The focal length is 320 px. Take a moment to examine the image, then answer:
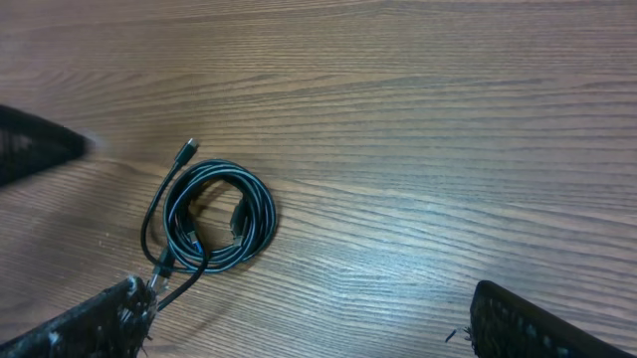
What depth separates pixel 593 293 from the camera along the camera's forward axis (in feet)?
0.724

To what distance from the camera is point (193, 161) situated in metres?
0.342

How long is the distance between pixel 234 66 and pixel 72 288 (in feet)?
0.960

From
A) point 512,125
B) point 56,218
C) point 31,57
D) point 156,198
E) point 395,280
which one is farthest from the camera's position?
point 31,57

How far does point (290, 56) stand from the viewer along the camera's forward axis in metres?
0.364

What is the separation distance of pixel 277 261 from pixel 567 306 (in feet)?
0.715

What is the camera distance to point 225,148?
0.339 meters

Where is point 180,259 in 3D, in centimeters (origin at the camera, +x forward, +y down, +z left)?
(27.9, 7.1, 11.7)

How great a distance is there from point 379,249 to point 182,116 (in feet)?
0.867

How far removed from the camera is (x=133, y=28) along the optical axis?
1.491 feet

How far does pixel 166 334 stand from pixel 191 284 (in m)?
0.047

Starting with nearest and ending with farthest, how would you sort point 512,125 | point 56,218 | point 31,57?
1. point 512,125
2. point 56,218
3. point 31,57

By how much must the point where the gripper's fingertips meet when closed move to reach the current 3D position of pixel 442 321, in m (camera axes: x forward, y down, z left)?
(0.142, 0.072, -0.094)

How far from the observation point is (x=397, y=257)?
0.853ft

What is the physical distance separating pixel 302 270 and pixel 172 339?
0.130 meters

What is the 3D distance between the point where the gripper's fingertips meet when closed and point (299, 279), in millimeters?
186

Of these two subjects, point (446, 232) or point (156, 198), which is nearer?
point (446, 232)

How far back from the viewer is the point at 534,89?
28.2 cm

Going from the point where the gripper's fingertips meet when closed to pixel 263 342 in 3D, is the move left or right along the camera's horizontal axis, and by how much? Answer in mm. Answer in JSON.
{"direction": "left", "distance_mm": 42}

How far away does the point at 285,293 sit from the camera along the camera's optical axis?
27.2 centimetres

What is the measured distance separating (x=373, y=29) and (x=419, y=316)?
287 mm

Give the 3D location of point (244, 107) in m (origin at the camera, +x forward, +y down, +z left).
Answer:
(0.353, -0.076, 0.078)

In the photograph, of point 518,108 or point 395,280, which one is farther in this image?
point 518,108

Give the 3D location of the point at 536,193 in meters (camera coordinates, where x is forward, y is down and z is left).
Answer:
(0.252, 0.013, -0.174)

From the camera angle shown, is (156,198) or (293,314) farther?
(156,198)

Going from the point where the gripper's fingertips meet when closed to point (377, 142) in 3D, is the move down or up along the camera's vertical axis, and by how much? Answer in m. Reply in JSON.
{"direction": "up", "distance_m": 0.067}

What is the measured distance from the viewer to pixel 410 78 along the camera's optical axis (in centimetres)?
31.6
